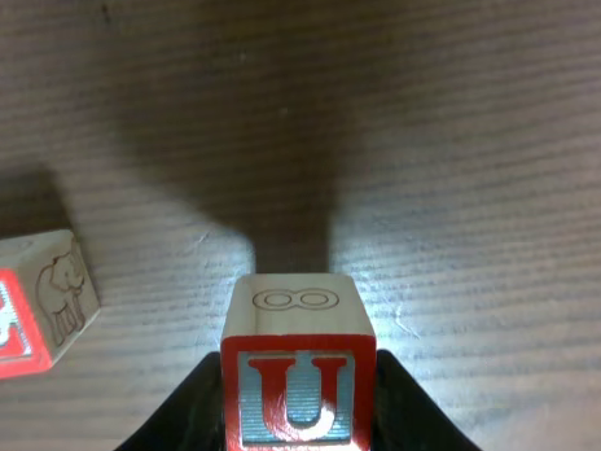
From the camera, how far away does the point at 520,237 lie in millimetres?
129

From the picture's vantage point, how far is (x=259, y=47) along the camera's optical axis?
112 mm

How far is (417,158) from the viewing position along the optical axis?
122 millimetres

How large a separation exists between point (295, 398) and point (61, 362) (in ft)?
0.334

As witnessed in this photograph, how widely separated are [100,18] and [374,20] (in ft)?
0.238

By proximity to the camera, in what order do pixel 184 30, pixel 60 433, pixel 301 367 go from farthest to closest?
pixel 60 433
pixel 184 30
pixel 301 367

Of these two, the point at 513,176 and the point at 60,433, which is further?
the point at 60,433

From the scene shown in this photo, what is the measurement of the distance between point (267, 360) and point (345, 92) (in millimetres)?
74

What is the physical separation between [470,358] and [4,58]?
168 millimetres

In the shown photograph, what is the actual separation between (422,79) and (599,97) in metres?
0.049

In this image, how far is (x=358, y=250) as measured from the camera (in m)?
0.130

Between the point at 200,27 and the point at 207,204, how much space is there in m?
0.048

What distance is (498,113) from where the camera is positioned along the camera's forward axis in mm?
118

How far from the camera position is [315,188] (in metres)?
0.124

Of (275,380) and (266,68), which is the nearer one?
(275,380)

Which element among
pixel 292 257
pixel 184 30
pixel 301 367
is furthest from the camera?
pixel 292 257

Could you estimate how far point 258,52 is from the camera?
11.3cm

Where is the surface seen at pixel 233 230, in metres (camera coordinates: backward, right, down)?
(-0.128, -0.020, 0.001)

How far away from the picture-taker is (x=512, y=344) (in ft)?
0.463

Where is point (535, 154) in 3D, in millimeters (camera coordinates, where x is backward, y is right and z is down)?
(-121, 67, -20)

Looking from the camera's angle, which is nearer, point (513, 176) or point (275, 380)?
point (275, 380)

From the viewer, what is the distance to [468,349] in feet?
0.465

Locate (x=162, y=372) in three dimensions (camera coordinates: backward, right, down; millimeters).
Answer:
(-144, -48, 51)
